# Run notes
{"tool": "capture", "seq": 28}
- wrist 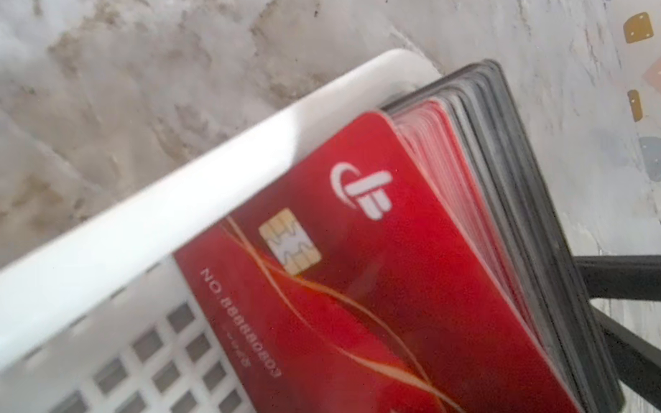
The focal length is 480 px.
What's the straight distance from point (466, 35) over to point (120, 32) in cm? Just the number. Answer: 16.3
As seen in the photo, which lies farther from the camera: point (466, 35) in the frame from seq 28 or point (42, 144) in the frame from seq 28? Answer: point (466, 35) in the frame from seq 28
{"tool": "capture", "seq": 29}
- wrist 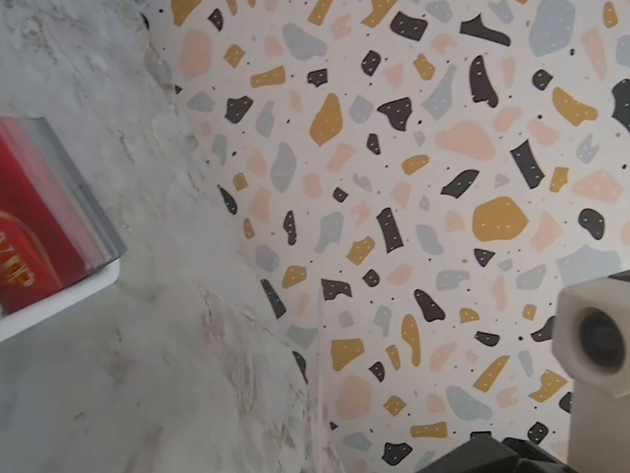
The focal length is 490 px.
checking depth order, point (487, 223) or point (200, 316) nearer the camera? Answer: point (200, 316)
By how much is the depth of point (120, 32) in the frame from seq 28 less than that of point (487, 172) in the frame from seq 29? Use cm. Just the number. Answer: 52.8
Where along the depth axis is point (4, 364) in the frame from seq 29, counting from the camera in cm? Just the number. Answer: 26.0
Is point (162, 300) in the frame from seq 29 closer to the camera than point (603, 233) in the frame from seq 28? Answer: No.
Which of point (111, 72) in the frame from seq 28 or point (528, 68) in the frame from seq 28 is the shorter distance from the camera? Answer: point (111, 72) in the frame from seq 28
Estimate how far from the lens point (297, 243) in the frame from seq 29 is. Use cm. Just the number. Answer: 68.7
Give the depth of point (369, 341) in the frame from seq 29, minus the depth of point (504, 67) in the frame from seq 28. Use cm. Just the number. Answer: 41.9
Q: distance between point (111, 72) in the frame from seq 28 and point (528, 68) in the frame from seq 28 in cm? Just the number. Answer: 22.6
